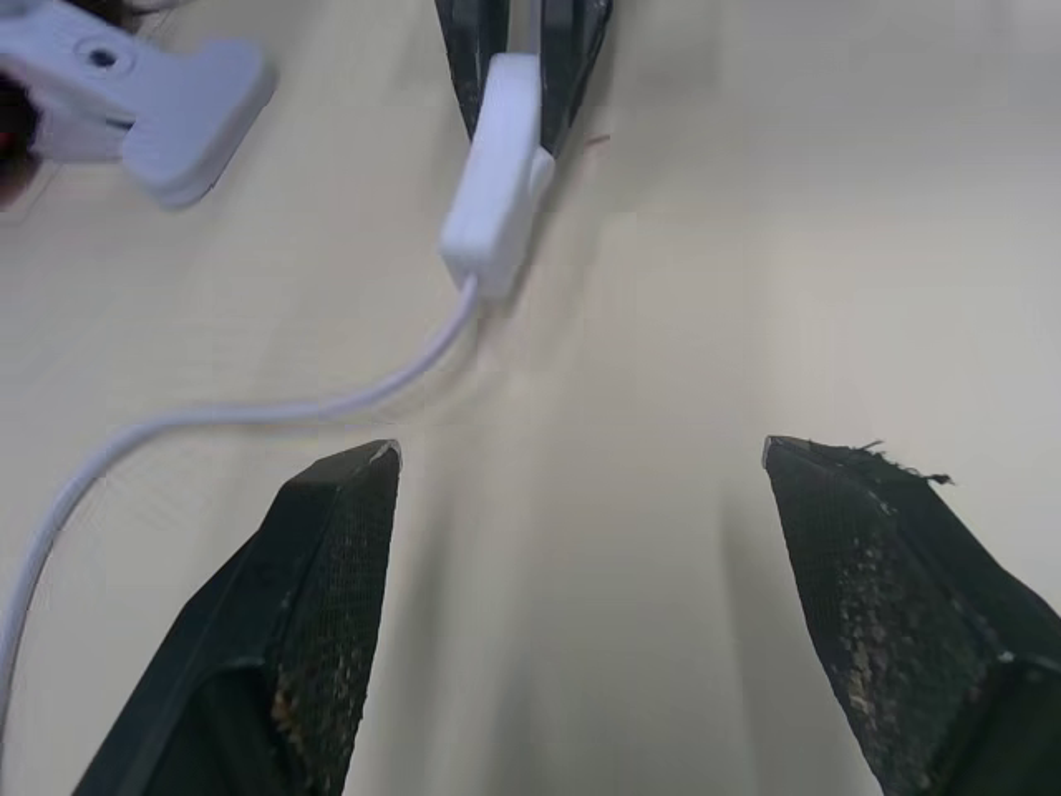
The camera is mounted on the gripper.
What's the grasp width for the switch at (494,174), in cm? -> ~2.1 cm
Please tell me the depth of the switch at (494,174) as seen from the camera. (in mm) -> ~150 mm
